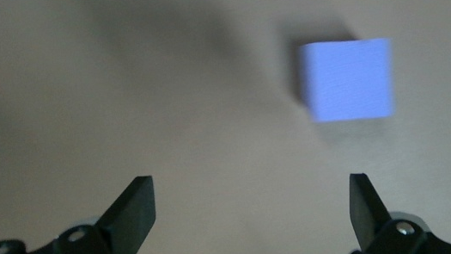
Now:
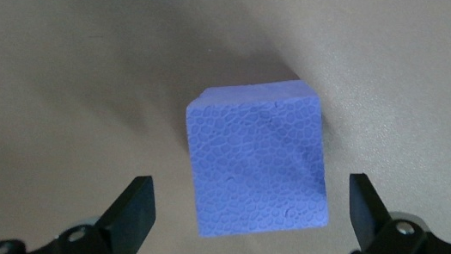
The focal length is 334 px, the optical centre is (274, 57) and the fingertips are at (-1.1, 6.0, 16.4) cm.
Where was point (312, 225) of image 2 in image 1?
[382, 114]
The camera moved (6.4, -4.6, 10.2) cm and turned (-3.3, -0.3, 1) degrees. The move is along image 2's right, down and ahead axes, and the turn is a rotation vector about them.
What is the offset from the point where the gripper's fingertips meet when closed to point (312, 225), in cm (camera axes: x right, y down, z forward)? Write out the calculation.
In image 1: (382, 114)
Lens distortion: small
With the camera's turn undone = (382, 114) rotated by (3.3, 0.3, -1) degrees = (384, 93)
Parallax in y = 93 - 225 = -132 px
Pixels from centre = 93 - 57 = 36 px
Depth = (focal length × move down - pixels from centre × move ahead) / parallax = (334 × (-4.6) - 36 × 10.2) / (-132) = (-1536.4 - 367.2) / (-132) = -1903.6 / (-132) = 14.4 cm
Right of the camera = (x - centre x) × depth / focal length = (312 - 274) × 14.4 / 334 = 1.6 cm
Down from the camera = (y - centre y) × depth / focal length = (225 - 57) × 14.4 / 334 = 7.2 cm
Offset = (right, down, depth) - fingertips = (1.6, 7.2, 14.4) - (-1.1, 6.0, 16.4) = (2.7, 1.2, -2.0) cm
Between the fingers? maybe
